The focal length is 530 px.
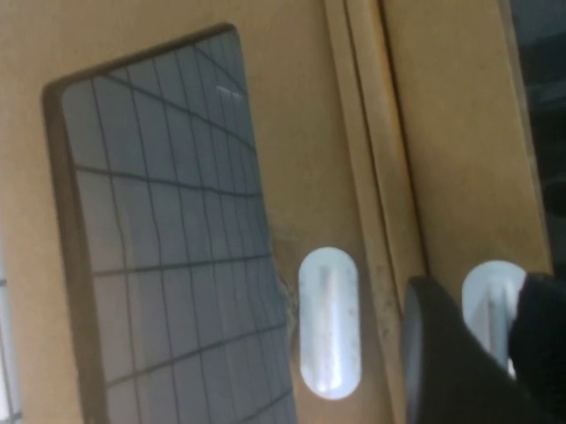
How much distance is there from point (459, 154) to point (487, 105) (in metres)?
0.013

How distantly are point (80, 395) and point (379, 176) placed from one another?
0.124 metres

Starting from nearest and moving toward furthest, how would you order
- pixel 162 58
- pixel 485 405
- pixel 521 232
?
pixel 485 405
pixel 521 232
pixel 162 58

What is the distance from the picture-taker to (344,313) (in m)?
0.141

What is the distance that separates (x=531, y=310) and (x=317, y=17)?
0.298 ft

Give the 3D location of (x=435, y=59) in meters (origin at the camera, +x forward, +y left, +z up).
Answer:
(0.136, -0.040, 0.040)

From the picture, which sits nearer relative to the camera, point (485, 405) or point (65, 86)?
point (485, 405)

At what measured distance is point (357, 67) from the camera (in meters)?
0.139

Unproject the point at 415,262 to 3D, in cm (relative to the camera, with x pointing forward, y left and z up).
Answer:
(13.4, -3.5, -1.1)

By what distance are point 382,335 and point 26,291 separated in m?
0.127

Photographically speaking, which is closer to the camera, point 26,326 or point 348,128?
point 348,128

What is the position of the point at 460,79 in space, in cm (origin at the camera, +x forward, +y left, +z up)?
(13.4, -4.6, 3.5)

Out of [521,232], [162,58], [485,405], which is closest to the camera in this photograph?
[485,405]

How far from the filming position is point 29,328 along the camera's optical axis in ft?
0.619

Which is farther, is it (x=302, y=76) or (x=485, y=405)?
(x=302, y=76)

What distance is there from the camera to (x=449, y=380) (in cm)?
7.0

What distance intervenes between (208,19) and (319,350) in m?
0.102

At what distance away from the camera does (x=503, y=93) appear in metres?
0.130

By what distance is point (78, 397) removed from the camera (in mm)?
180

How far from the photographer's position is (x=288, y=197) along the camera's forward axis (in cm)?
14.9

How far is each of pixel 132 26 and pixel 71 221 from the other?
69 mm

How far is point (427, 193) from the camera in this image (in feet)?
0.446

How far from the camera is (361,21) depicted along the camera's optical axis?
0.137 metres
